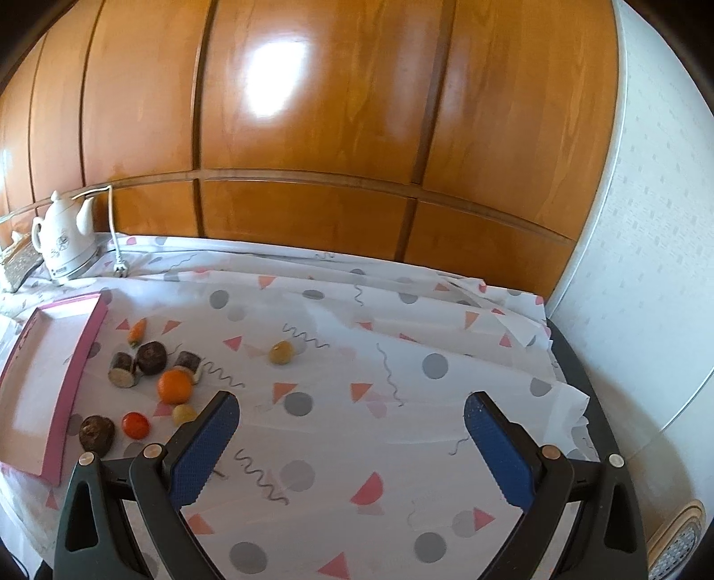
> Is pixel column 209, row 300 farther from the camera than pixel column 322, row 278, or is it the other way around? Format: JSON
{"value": "pixel column 322, row 278"}
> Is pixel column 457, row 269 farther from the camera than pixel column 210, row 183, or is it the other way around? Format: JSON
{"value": "pixel column 457, row 269"}
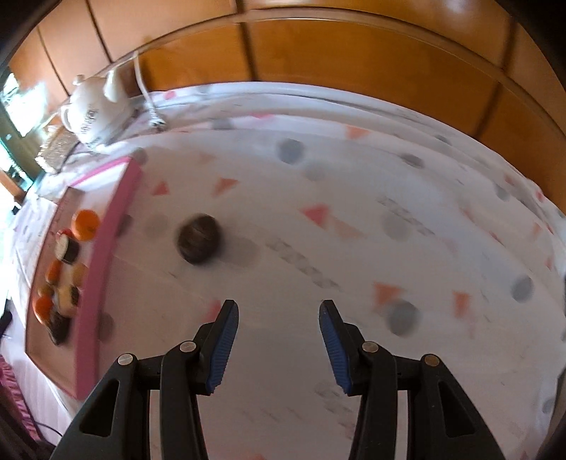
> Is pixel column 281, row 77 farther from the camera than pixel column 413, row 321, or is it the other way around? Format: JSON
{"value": "pixel column 281, row 77"}
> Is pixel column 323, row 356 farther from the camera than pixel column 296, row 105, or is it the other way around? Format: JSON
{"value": "pixel column 296, row 105"}
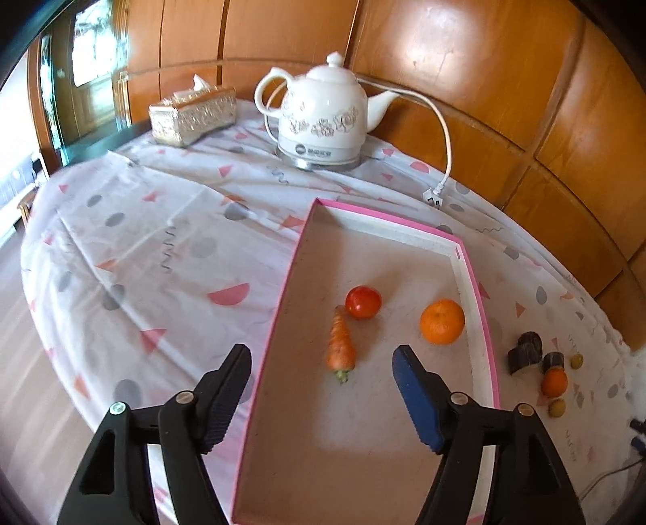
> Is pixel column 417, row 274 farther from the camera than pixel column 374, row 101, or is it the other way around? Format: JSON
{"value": "pixel column 374, row 101"}
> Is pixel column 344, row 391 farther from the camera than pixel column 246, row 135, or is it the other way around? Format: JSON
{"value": "pixel column 246, row 135"}
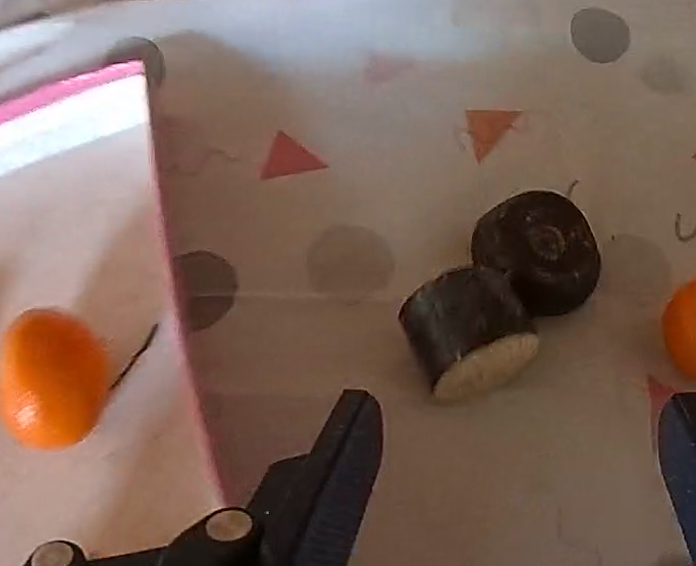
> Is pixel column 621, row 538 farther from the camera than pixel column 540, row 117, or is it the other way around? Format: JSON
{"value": "pixel column 540, row 117"}
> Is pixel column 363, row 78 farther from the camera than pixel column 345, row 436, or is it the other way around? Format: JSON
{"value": "pixel column 363, row 78"}
